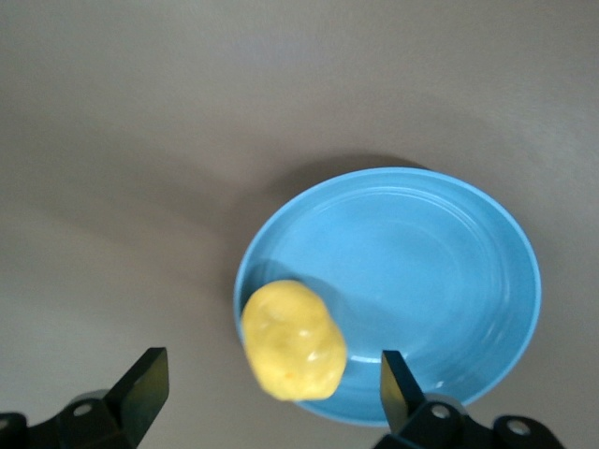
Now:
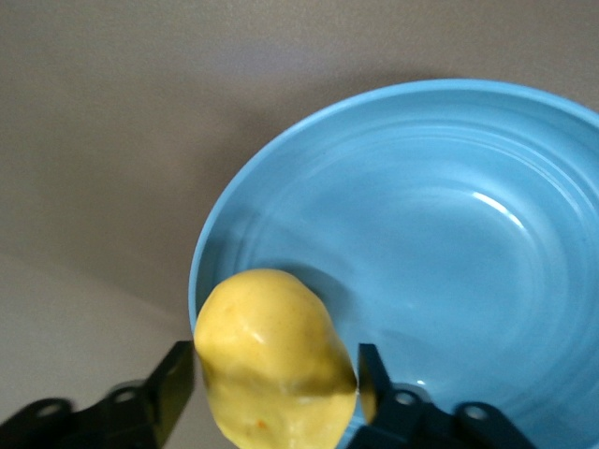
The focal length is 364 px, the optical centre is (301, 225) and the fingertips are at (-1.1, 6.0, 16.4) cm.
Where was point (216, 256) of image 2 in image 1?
[251, 273]
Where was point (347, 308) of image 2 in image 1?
[337, 301]
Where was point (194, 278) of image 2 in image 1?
[238, 288]
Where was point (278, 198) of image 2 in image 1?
[289, 234]
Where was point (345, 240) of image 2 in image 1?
[334, 258]
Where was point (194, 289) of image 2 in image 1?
[238, 295]
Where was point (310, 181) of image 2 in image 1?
[310, 222]
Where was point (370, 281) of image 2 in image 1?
[351, 283]
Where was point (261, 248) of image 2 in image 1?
[279, 265]
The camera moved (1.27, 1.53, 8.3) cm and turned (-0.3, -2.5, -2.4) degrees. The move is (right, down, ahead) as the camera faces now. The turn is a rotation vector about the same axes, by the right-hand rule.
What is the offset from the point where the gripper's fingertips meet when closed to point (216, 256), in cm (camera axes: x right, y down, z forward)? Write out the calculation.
Match in image 1: (251, 273)
Lens distortion: small
With the camera's turn undone = (251, 273) rotated by (0.3, 2.5, 2.4) degrees = (265, 269)
Shift in x = 265 − 216 = 49 px
Pixels from centre = 265 − 301 = -36 px
Depth = (focal length × move right − pixels from centre × move ahead) ÷ shift = (364 × 1.27 − (-36) × 8.3) ÷ 49 = (462.28 − (-298.8)) ÷ 49 = 761.08 ÷ 49 = 15.5 cm
Right of the camera = (x − centre x) × depth ÷ focal length = (216 − 301) × 15.5 ÷ 364 = -3.6 cm
Down from the camera = (y − centre y) × depth ÷ focal length = (256 − 225) × 15.5 ÷ 364 = 1.3 cm
From the fingertips = (right, down, depth) − fingertips = (-3.6, 1.3, 15.5) − (-1.1, 6.0, 16.4) = (-2.5, -4.7, -0.9) cm
Would closing now pinch that exact spot? no
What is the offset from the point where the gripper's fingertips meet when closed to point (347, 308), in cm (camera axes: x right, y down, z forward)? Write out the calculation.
Match in image 1: (337, 301)
Lens distortion: small
With the camera's turn undone = (337, 301) rotated by (0.3, 2.5, 2.4) degrees = (350, 301)
Shift in y = 301 − 308 = -7 px, too small to triangulate
Depth ≈ 17.3 cm
Right of the camera = (x − centre x) × depth ÷ focal length = (347 − 301) × 17.3 ÷ 364 = 2.2 cm
Down from the camera = (y − centre y) × depth ÷ focal length = (308 − 225) × 17.3 ÷ 364 = 3.9 cm
From the fingertips = (right, down, depth) − fingertips = (2.2, 3.9, 17.3) − (-1.1, 6.0, 16.4) = (3.3, -2.1, 0.9) cm
Would closing now pinch that exact spot? no
